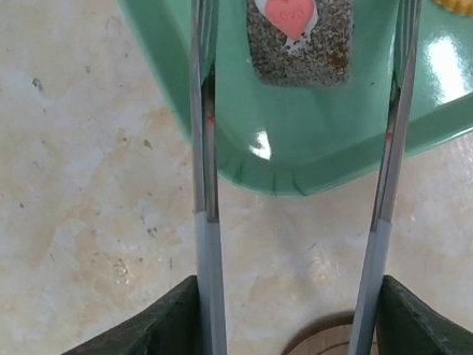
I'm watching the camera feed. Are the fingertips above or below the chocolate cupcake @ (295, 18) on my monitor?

below

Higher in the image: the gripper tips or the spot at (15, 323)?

the gripper tips

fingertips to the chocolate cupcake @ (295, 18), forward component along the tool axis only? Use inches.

roughly 2.1 in

